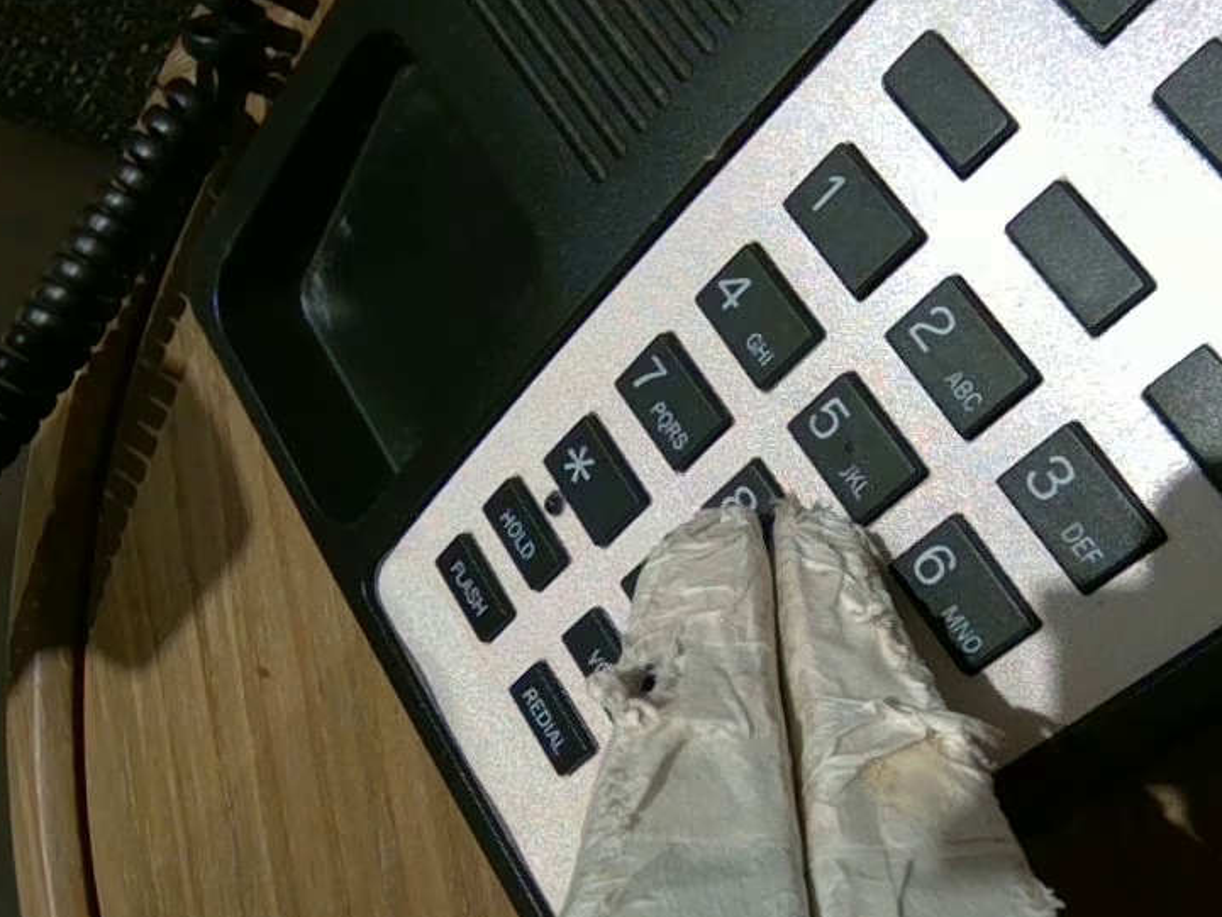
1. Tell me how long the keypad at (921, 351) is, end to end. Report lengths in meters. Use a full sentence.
Measured end to end, the keypad at (921, 351) is approximately 0.015 m.
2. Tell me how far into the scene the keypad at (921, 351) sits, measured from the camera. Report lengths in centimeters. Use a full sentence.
Measured from the camera, the keypad at (921, 351) is 11.6 cm away.
